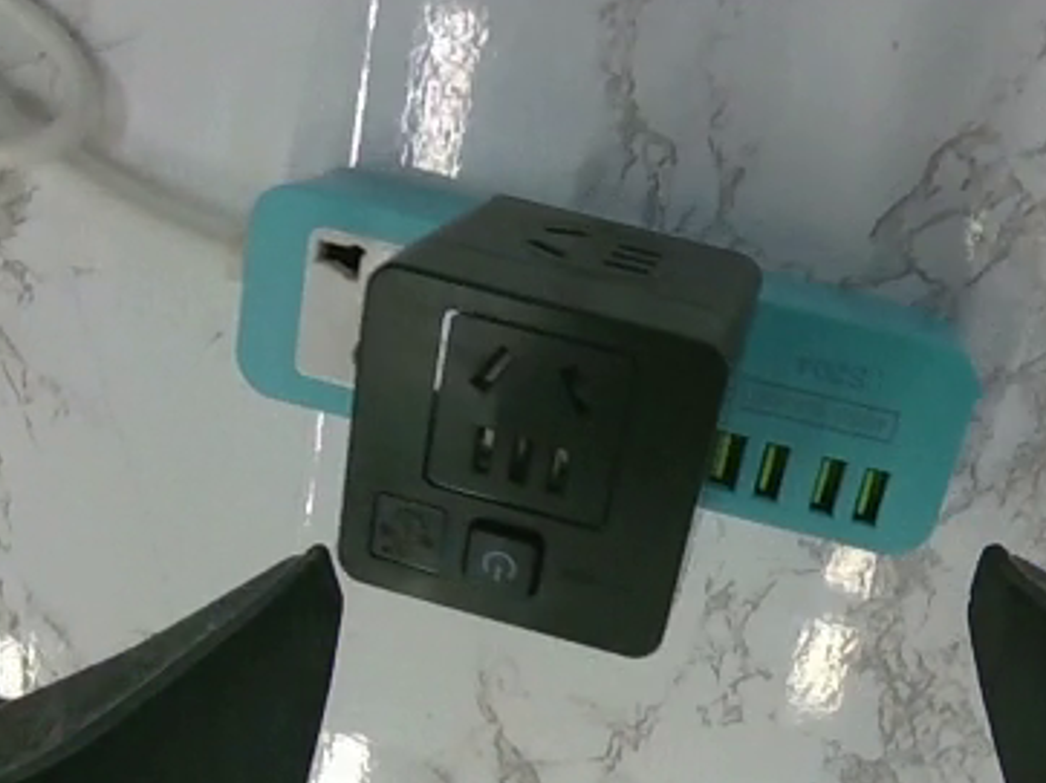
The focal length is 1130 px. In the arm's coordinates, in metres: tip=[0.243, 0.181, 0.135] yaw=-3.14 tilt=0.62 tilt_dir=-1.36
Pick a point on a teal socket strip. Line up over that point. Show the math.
Teal socket strip: at (853, 394)
Where the gripper would land: (682, 500)
Gap right in the image ≈ 0.028 m
Gap up in the image ≈ 0.004 m
Image right, in the arm's axes = (cos(yaw), sin(yaw)) = (cos(-3.14), sin(-3.14)) = (-1.000, -0.002)
Image up, in the arm's axes = (-sin(yaw), cos(yaw)) = (0.002, -1.000)
Move = gap right × image right + gap up × image up = 0.028 × (-1.000, -0.002) + 0.004 × (0.002, -1.000) = (-0.028, -0.004) m
Goal = tip + move = (0.243, 0.181) + (-0.028, -0.004) = (0.215, 0.177) m
Distance to move = √((-0.028)² + (-0.004)²) = 0.028 m
Lined up before moving (within 0.02 m)? 0.028 ≥ 0.02, so no
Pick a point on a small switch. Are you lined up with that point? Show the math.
Small switch: at (501, 559)
Where the gripper would land: (682, 500)
Gap right in the image ≈ -0.031 m
Gap up in the image ≈ -0.013 m
Image right, in the arm's axes = (cos(yaw), sin(yaw)) = (cos(-3.14), sin(-3.14)) = (-1.000, -0.002)
Image up, in the arm's axes = (-sin(yaw), cos(yaw)) = (0.002, -1.000)
Move = gap right × image right + gap up × image up = -0.031 × (-1.000, -0.002) + (-0.013) × (0.002, -1.000) = (0.031, 0.013) m
Goal = tip + move = (0.243, 0.181) + (0.031, 0.013) = (0.274, 0.194) m
Distance to move = √(0.031² + 0.013²) = 0.034 m
Lined up (within 0.02 m)? 0.034 ≥ 0.02, so no
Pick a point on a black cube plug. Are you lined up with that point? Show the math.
Black cube plug: at (544, 356)
Where the gripper would land: (682, 500)
Gap right in the image ≈ -0.021 m
Gap up in the image ≈ 0.023 m
Image right, in the arm's axes = (cos(yaw), sin(yaw)) = (cos(-3.14), sin(-3.14)) = (-1.000, -0.002)
Image up, in the arm's axes = (-sin(yaw), cos(yaw)) = (0.002, -1.000)
Move = gap right × image right + gap up × image up = -0.021 × (-1.000, -0.002) + 0.023 × (0.002, -1.000) = (0.021, -0.023) m
Goal = tip + move = (0.243, 0.181) + (0.021, -0.023) = (0.264, 0.158) m
Distance to move = √(0.021² + (-0.023)²) = 0.031 m
Lined up (within 0.02 m)? 0.031 ≥ 0.02, so no
